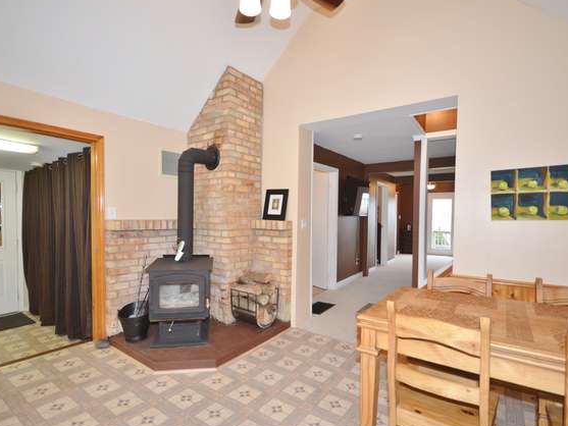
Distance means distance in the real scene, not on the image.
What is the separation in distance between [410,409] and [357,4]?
3.38 m

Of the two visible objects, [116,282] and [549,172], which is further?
[116,282]

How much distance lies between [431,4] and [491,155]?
4.62 feet

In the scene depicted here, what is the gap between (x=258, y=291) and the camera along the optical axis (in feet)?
9.78

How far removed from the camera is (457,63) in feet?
8.01

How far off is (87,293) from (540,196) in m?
4.25

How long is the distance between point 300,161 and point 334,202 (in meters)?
1.88

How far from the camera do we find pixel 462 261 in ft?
8.15

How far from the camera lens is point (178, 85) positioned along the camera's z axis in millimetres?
3021

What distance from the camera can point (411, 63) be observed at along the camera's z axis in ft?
8.61

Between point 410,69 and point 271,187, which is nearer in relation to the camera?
point 410,69

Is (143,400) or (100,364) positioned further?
(100,364)

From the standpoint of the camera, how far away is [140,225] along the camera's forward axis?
2.92 metres

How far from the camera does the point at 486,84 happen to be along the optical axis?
2344 mm

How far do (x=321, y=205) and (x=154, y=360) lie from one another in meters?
3.59

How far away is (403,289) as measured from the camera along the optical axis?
6.67 ft

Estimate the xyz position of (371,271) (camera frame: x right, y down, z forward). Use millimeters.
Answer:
(2007, 1350, 6635)

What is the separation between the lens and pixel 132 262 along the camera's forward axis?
117 inches

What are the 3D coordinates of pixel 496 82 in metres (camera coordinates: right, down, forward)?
(1.67, -1.03, 2.32)

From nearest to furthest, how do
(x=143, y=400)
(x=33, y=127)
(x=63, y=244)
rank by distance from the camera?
(x=143, y=400) < (x=33, y=127) < (x=63, y=244)

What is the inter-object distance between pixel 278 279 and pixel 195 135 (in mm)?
1977

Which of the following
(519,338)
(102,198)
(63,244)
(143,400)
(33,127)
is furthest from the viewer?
(63,244)

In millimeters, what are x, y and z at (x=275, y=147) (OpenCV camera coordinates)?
(-101, -784, 3447)
